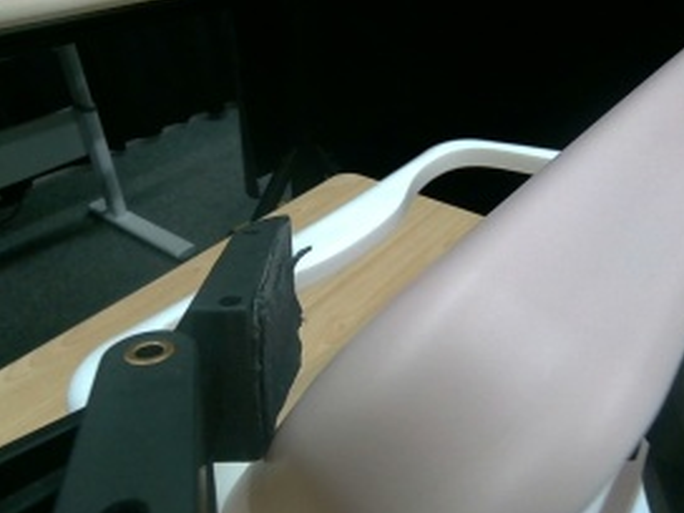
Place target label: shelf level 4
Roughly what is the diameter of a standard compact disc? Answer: A standard compact disc is about 12 centimetres across.
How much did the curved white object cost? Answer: The photo doesn't show its price, so I can't tell.
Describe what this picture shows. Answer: A black gripper part and a large, smooth, pale pinkish object fill the foreground, with a curved white object on a wooden surface behind them and a grey metal leg standing on dark carpet in the background.
Any idea how far pixel x=89, y=484 is from the point at x=536, y=323? Tell me briefly. Answer: Approximately 5.2 centimeters.
From this vantage point, how far off is the point at x=536, y=323? Tell me briefly. Answer: Looks like 6.5 centimeters.
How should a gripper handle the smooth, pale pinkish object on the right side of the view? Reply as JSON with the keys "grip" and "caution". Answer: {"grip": "gentle but steady", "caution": "its surface looks smooth, so watch for slipping"}
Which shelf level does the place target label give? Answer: Shelf level 4
